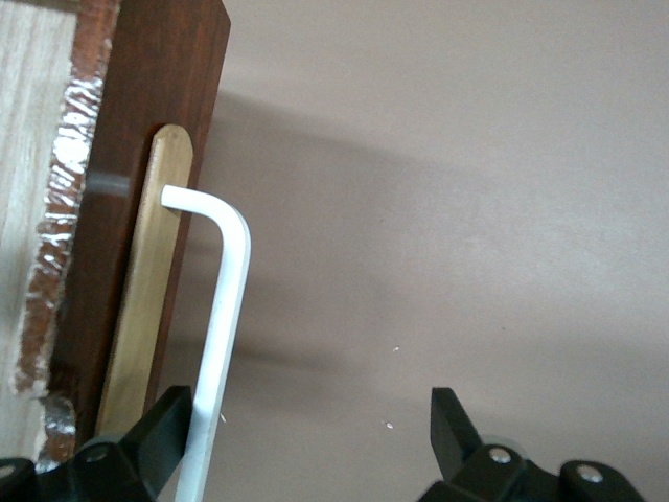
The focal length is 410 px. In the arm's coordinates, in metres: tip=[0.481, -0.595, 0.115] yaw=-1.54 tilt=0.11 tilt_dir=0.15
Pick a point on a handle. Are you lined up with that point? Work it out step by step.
Handle: pixel (221, 314)
Spot straight below the gripper: (326, 346)
Error right in the picture ≈ -0.027 m
Error up in the picture ≈ 0.042 m
Picture right, in the arm's axes = (cos(yaw), sin(yaw)) = (cos(-1.54), sin(-1.54)) = (0.031, -1.000)
Picture up, in the arm's axes = (-sin(yaw), cos(yaw)) = (1.000, 0.031)
Move = error right × picture right + error up × picture up = -0.027 × (0.031, -1.000) + 0.042 × (1.000, 0.031) = (0.041, 0.028) m
Goal = tip + move = (0.481, -0.595) + (0.041, 0.028) = (0.522, -0.567) m
Length of the move = √(0.041² + 0.028²) = 0.050 m
Lined up (within 0.02 m)? 0.050 ≥ 0.02, so no
